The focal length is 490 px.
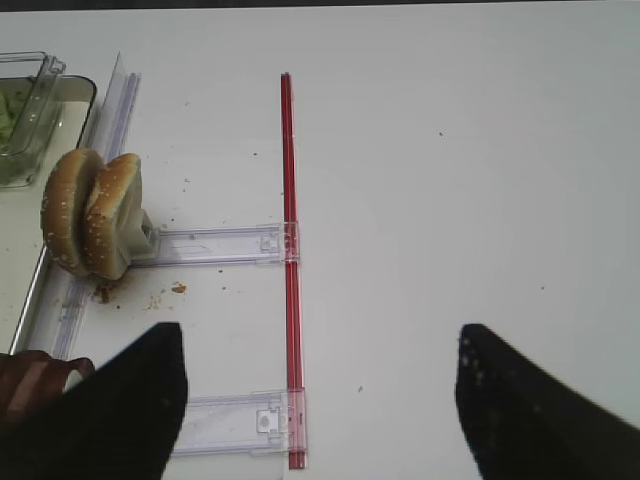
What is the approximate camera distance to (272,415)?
11.67 inches

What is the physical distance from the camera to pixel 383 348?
321mm

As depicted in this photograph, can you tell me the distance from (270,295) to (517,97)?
30.3cm

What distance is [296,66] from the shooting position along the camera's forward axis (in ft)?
1.580

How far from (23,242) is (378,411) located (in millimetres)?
274

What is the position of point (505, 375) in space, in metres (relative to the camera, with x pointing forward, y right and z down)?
(0.092, 0.034, 0.025)

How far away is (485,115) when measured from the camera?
445 mm

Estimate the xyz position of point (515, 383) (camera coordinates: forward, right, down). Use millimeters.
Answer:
(89, 35, 26)

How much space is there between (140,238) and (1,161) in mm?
134

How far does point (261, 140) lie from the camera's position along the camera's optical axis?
424 millimetres

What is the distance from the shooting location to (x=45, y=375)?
0.848 feet

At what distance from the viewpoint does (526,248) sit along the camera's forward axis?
366 mm

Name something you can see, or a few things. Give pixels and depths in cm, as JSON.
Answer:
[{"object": "patties", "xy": [27, 376], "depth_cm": 25.5}]

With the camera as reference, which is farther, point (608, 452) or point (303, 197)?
point (303, 197)

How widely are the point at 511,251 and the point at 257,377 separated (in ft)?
0.666

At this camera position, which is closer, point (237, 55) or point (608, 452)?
point (608, 452)

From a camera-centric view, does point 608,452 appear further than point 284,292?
No

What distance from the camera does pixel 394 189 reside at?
0.396 metres
